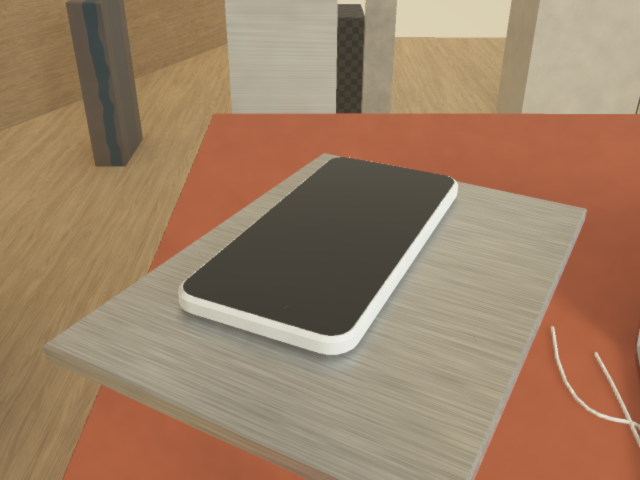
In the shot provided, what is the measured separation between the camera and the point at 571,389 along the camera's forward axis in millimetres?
543

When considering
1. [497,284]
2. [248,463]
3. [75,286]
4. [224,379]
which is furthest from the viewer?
[75,286]

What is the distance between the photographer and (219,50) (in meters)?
4.271

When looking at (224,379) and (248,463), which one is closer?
(224,379)

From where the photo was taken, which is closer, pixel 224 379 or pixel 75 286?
pixel 224 379

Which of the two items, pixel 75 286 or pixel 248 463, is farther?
pixel 75 286

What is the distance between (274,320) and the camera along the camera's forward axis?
0.749ft

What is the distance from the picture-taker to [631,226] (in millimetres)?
799

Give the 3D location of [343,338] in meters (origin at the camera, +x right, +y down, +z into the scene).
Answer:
(0.008, 0.034, 0.221)

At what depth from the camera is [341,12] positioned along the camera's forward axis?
2.852 meters

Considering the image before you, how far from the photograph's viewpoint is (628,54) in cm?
269.7

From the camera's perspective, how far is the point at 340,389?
0.688 feet

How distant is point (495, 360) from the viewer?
0.729ft

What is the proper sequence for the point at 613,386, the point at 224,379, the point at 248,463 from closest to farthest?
the point at 224,379, the point at 248,463, the point at 613,386

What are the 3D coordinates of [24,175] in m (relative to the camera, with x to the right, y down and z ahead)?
(-1.147, -0.250, 2.512)

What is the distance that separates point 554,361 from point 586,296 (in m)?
0.121

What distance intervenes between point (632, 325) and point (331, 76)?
4.098 ft

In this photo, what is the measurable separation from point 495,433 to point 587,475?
70 mm

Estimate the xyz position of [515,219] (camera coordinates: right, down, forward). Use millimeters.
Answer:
(94, -10, 313)

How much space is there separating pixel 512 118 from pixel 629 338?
62.4 centimetres

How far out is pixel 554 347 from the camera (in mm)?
591

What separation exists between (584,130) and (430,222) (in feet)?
2.994

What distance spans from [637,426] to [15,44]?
307.2 cm
